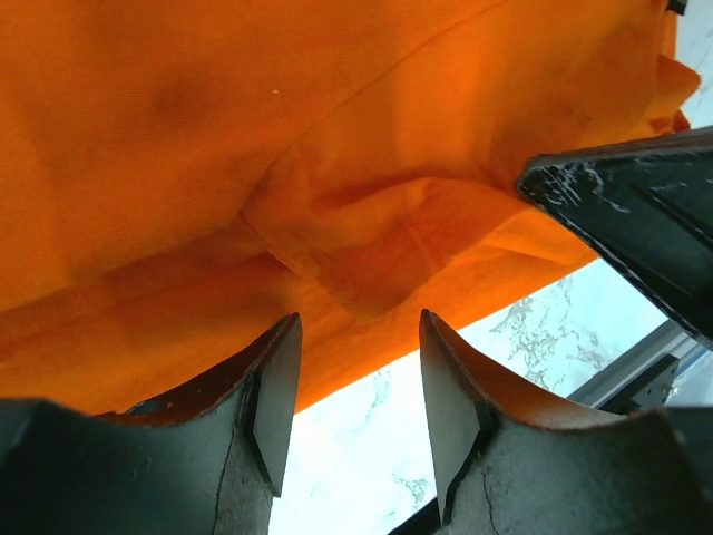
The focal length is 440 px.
pixel (224, 164) depth from viewpoint:
11.5 cm.
distance from camera to pixel (198, 405):
7.4 cm.
pixel (184, 140) observed depth:
10.8 cm.
